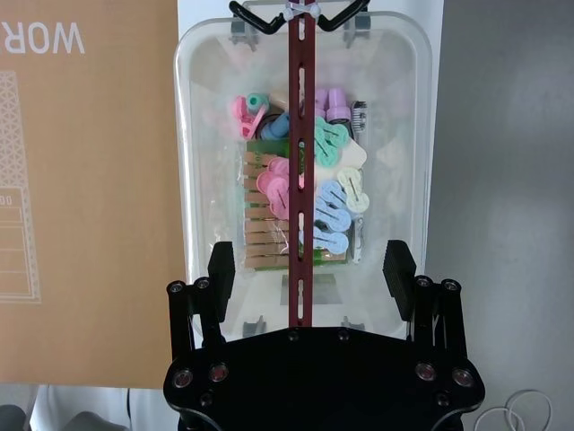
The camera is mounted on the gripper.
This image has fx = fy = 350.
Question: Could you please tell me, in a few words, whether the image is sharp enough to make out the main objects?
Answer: Yes, reasonably sharp.

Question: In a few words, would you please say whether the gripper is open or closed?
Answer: Wide open.

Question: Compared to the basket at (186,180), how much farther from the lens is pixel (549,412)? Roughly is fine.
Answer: 31 in

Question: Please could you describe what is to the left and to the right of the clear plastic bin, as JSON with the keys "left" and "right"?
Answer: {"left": "brown cardboard with white printing", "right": "plain grey surface"}

